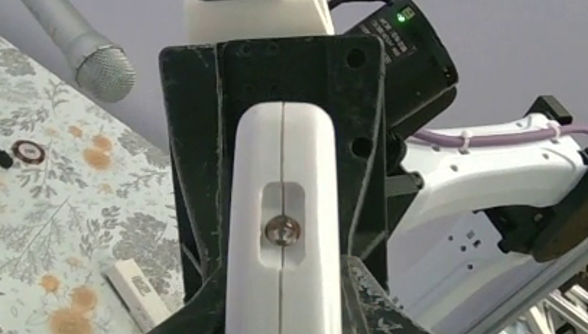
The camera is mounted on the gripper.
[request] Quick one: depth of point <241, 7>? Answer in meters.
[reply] 0.250
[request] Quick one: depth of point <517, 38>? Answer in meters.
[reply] 0.817
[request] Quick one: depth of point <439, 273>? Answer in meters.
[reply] 0.594
